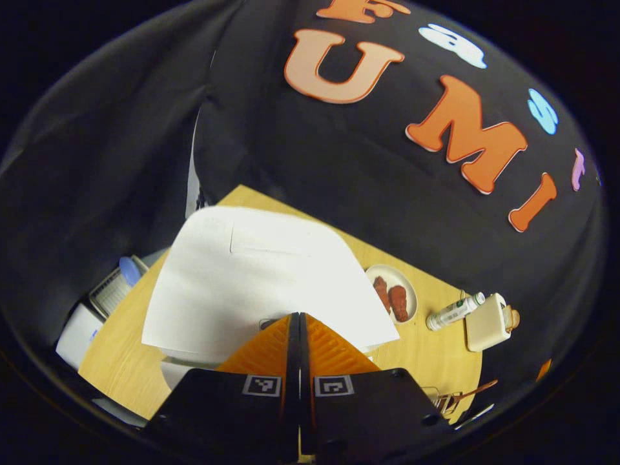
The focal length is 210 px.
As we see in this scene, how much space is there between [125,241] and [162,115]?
606 millimetres

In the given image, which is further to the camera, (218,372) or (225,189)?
(225,189)

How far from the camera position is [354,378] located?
0.064 m

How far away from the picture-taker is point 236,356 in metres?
0.086

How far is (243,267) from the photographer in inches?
8.25

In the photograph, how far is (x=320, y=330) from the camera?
125 millimetres

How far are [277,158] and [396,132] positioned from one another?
407 mm

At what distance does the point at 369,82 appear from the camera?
1.333 ft

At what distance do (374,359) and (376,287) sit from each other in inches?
8.72

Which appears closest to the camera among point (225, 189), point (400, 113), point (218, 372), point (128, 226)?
point (218, 372)

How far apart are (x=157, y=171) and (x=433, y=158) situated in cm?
93.5

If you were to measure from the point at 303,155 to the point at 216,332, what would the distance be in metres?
0.622

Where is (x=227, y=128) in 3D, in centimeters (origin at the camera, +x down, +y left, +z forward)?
(-45.5, 30.8, 65.5)

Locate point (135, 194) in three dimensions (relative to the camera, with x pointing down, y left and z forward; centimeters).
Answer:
(-16.5, 64.1, 55.0)

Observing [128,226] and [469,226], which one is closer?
[469,226]

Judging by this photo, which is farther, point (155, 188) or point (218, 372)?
point (155, 188)

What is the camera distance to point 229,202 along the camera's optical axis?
1.895 feet

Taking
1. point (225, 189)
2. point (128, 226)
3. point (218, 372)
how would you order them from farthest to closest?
1. point (225, 189)
2. point (128, 226)
3. point (218, 372)

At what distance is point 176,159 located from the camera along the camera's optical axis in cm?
65.7

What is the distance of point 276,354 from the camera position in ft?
0.301

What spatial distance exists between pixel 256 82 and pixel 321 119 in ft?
0.931

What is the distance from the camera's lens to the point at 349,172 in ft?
1.977

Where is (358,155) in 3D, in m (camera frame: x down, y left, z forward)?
(-0.254, -0.146, 0.559)
